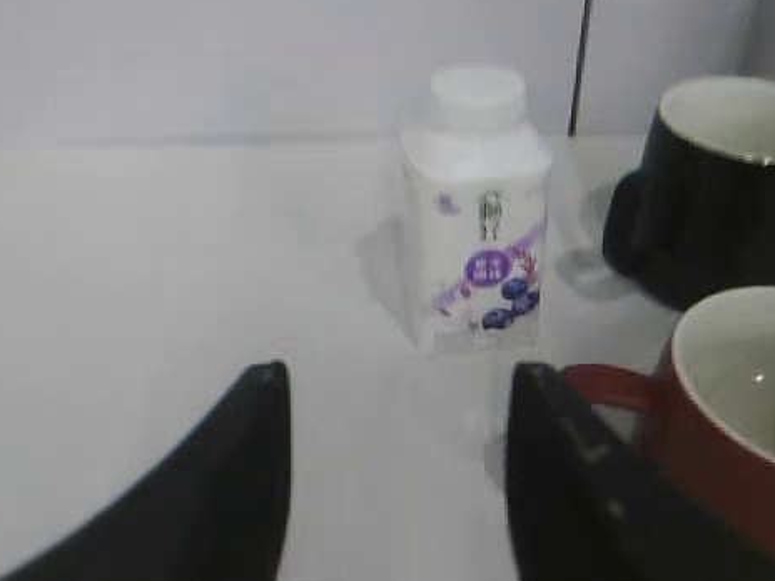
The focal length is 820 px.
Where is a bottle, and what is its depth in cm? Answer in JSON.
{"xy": [475, 156], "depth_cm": 31.9}
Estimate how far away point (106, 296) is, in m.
0.40
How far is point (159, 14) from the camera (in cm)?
48.4
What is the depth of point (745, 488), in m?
0.22
